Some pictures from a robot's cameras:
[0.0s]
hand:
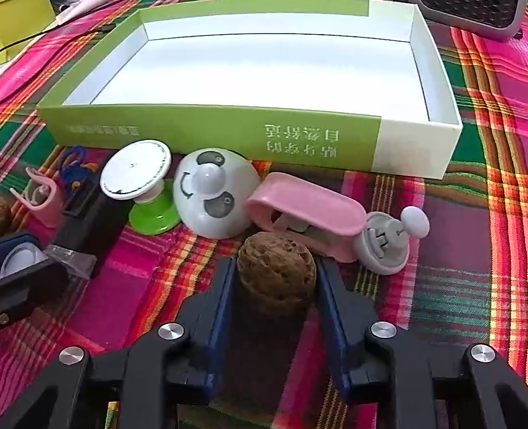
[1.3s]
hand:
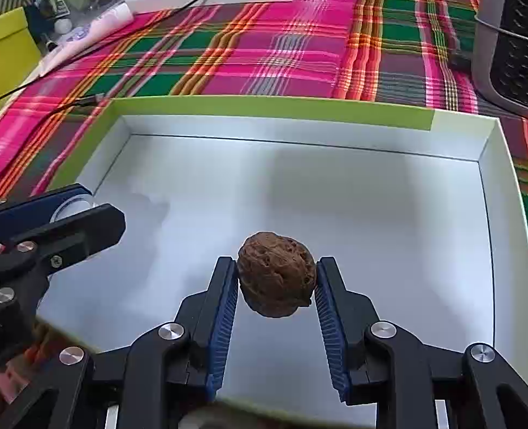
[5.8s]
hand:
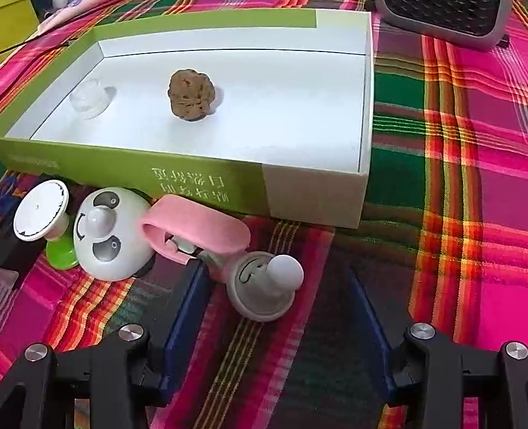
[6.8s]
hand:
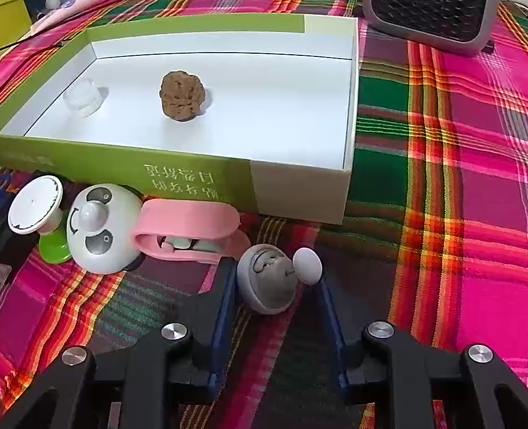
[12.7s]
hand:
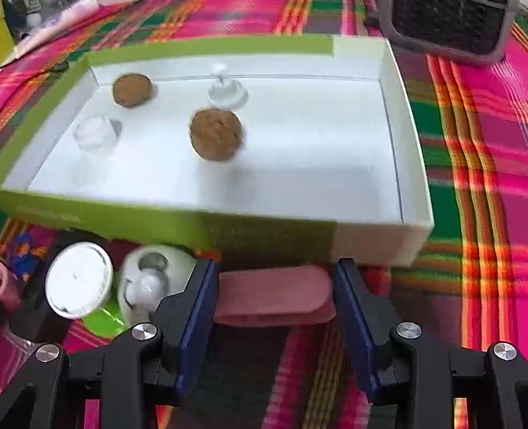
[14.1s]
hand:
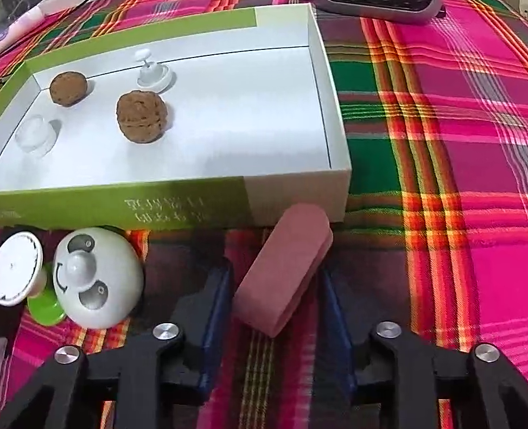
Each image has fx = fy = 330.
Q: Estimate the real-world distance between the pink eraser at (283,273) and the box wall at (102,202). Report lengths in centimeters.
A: 7.9
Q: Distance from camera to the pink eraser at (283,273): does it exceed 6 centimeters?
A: Yes
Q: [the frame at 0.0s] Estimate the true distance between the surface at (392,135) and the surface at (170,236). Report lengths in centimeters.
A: 10.9
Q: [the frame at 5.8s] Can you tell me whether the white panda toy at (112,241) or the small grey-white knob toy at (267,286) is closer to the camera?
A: small grey-white knob toy
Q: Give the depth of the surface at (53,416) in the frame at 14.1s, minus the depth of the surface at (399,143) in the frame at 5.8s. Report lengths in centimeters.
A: -11.2
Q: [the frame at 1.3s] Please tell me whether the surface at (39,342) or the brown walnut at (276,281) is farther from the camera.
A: surface at (39,342)
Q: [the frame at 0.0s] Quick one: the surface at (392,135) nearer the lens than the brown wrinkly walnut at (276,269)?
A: No
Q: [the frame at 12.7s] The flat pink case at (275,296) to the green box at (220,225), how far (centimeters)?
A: 3.5
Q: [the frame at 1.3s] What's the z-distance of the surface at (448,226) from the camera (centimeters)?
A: 15.0
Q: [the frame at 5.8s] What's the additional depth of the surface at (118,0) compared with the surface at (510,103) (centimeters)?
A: 21.4
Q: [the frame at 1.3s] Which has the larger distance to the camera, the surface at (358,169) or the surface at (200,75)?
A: surface at (200,75)
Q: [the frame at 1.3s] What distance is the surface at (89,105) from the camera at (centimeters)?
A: 27.0
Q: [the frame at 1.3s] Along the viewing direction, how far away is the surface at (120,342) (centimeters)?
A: 14.6
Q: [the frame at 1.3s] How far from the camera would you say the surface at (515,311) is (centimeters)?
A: 10.2
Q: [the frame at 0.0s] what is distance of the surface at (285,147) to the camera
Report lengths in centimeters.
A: 15.4
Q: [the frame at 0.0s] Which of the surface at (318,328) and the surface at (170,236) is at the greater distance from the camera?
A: surface at (170,236)
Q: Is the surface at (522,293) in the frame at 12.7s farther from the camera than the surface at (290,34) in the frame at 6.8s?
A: No
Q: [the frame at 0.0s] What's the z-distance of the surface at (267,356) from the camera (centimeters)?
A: 11.7
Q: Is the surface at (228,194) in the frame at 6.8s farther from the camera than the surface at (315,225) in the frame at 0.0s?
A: Yes
